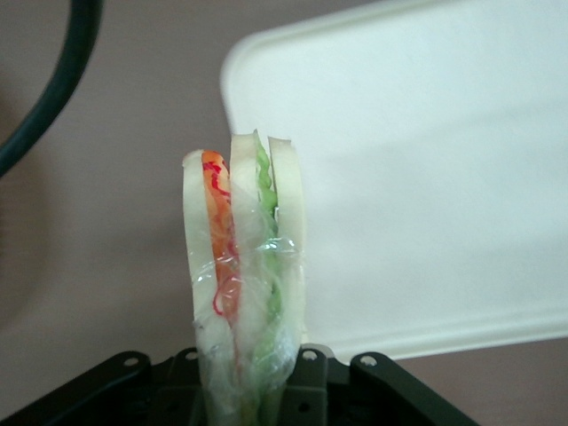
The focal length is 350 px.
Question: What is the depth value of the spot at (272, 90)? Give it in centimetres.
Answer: 25.2

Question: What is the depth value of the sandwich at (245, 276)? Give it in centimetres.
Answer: 11.1

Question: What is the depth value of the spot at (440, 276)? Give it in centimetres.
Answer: 27.6

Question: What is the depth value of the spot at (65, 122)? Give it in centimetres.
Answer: 27.2

